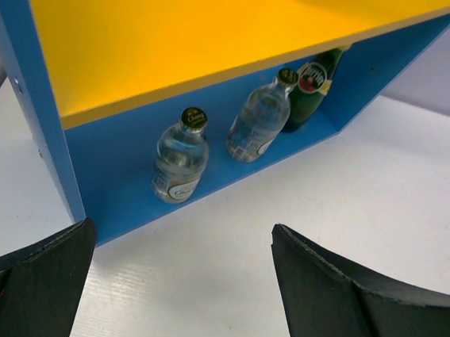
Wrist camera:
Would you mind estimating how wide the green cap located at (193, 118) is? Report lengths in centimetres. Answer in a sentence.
The green cap located at (193, 118) is roughly 2.6 cm across.
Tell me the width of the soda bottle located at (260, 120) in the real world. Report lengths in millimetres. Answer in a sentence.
The soda bottle located at (260, 120) is roughly 61 mm across.
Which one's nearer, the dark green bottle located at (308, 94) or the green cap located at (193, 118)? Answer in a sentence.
Measured from the camera, the closer of the dark green bottle located at (308, 94) and the green cap located at (193, 118) is the green cap.
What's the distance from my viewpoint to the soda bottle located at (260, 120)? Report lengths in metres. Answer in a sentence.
In this image, the depth of the soda bottle located at (260, 120) is roughly 0.424 m.
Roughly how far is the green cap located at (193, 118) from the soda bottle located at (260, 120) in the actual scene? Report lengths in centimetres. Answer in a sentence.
The green cap located at (193, 118) and the soda bottle located at (260, 120) sit about 14.0 cm from each other.
